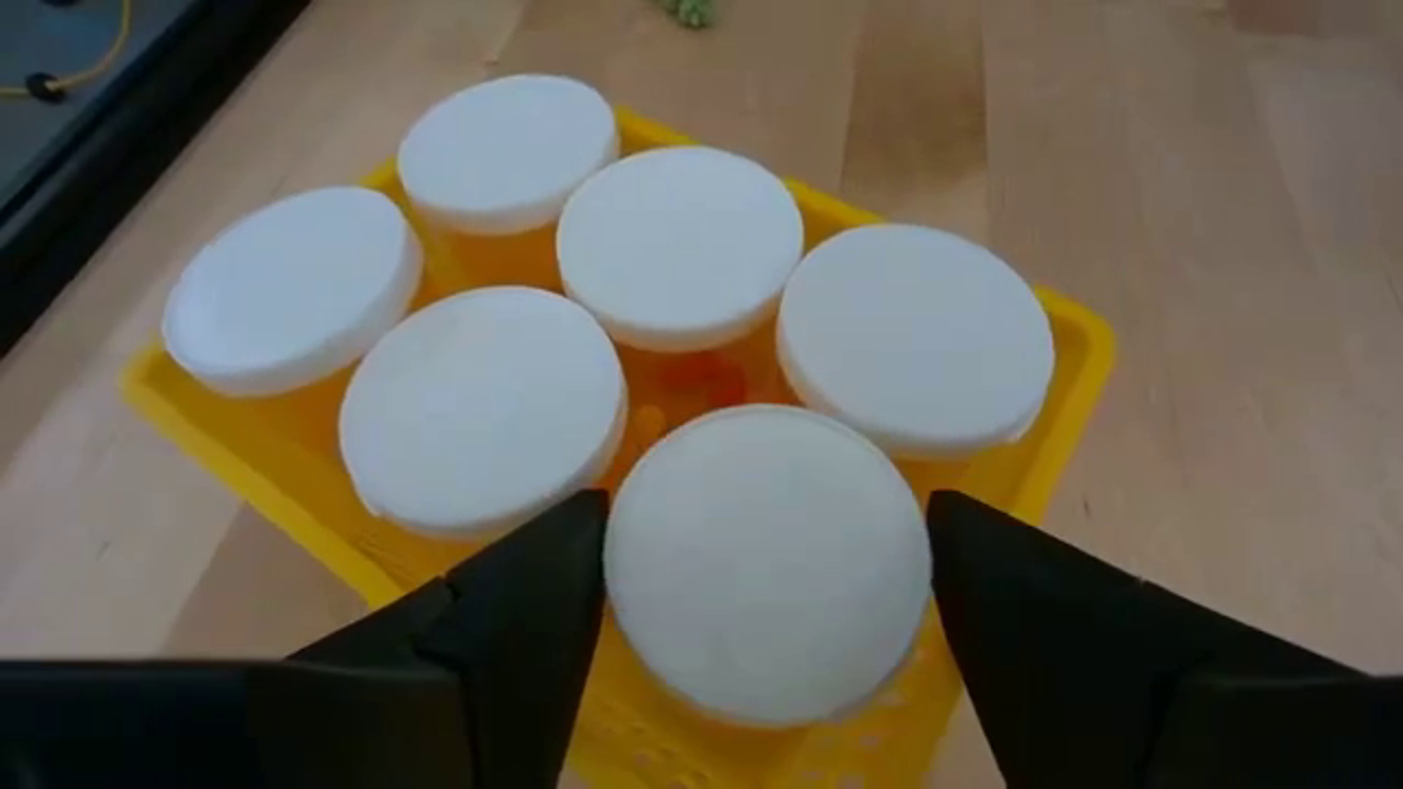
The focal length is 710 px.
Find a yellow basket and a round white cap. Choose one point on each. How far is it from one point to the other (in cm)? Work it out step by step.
Yellow basket: pixel (378, 551), depth ≈ 11.4 cm
Round white cap: pixel (294, 288), depth ≈ 12.9 cm
Gap in the image plane ≈ 5.0 cm
Depth gap = 12.9 - 11.4 = 1.5 cm
Total distance = √(gap in the image plane² + depth gap²) = √(5.0² + 1.5²) = 5.2 cm
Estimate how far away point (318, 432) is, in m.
0.128
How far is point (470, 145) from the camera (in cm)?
14.7
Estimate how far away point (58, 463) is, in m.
0.194
